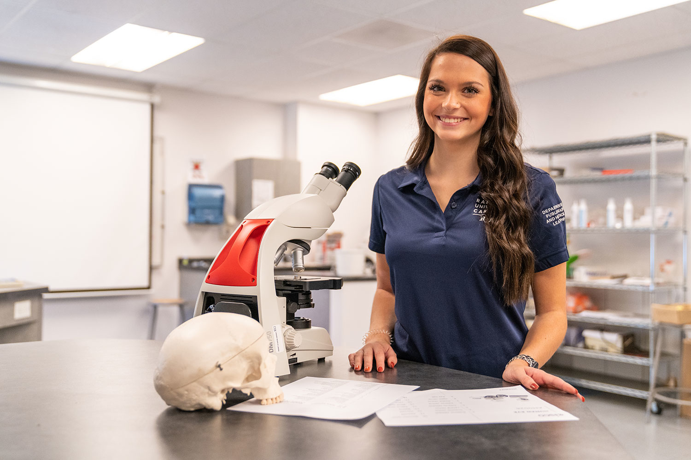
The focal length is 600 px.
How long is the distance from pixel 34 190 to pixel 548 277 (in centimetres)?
439

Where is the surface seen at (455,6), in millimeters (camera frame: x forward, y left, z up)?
(3326, -613, 1243)

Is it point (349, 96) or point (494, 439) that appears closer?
point (494, 439)

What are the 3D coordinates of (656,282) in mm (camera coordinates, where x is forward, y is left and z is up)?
(4117, -2137, -363)

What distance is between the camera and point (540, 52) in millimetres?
4211

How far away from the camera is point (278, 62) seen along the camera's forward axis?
453 centimetres

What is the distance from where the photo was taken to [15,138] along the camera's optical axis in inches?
180

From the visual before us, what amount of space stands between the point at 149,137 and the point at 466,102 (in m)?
4.33

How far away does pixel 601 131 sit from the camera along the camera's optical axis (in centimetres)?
466

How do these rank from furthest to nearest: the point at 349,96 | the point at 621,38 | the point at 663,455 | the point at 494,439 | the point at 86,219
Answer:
the point at 349,96, the point at 86,219, the point at 621,38, the point at 663,455, the point at 494,439

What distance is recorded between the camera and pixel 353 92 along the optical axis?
5605 millimetres

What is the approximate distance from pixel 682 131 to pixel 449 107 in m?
3.62

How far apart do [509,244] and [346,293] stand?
316 cm

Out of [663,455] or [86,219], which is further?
[86,219]

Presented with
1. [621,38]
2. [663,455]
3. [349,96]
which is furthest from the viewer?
[349,96]

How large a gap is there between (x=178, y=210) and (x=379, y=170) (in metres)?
2.25

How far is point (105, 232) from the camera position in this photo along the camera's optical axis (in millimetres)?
5004

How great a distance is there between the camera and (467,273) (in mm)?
1357

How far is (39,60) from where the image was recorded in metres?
4.54

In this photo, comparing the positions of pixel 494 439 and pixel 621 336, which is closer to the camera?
pixel 494 439

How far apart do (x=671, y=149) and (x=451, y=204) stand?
363 centimetres

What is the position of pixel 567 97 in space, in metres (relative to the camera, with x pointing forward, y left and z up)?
(4.86, -1.80, 1.08)

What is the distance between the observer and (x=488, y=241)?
1.33m
